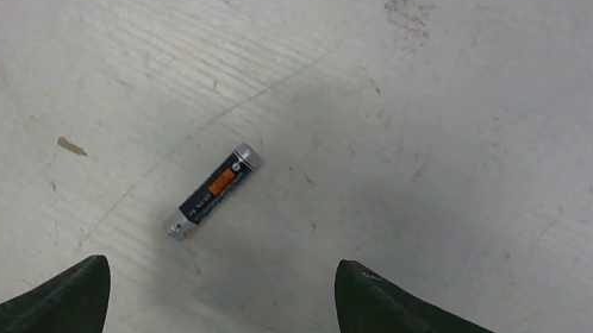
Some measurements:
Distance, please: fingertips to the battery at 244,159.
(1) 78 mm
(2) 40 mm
2
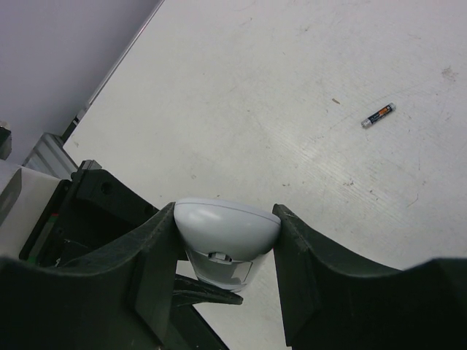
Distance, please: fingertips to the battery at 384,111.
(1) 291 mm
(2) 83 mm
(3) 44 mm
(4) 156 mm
1
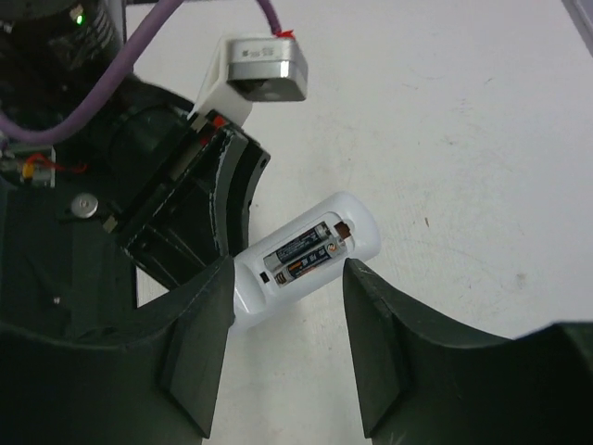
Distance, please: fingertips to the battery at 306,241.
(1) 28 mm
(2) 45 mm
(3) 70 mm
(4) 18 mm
3
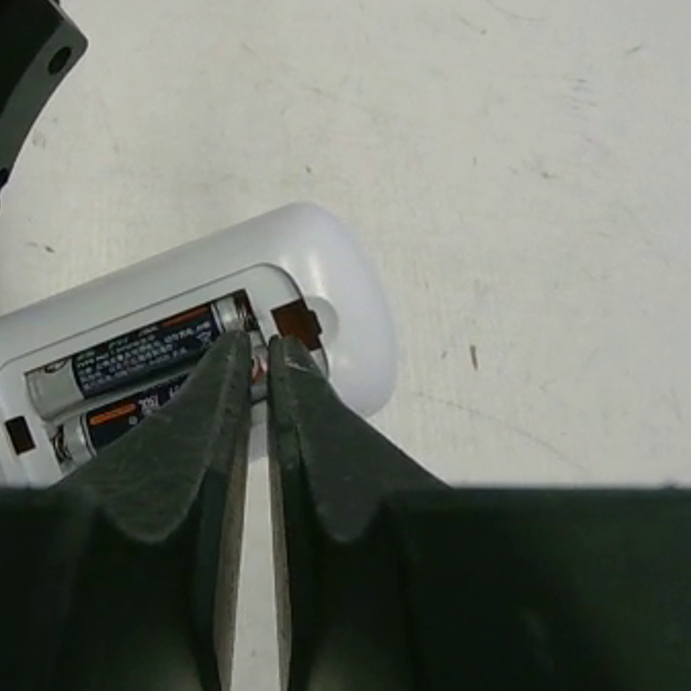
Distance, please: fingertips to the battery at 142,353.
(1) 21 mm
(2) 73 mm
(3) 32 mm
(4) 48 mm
1
